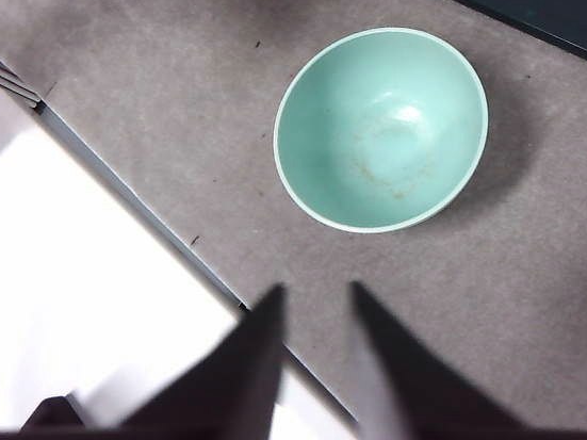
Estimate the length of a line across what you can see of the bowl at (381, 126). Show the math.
True size ≈ 12.1 cm
Opposite edges: (274, 129), (486, 129)
Apparent size = 486 - 274 = 212 px
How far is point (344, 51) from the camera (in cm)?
28.6
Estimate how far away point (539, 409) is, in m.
0.25
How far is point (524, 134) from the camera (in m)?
0.29
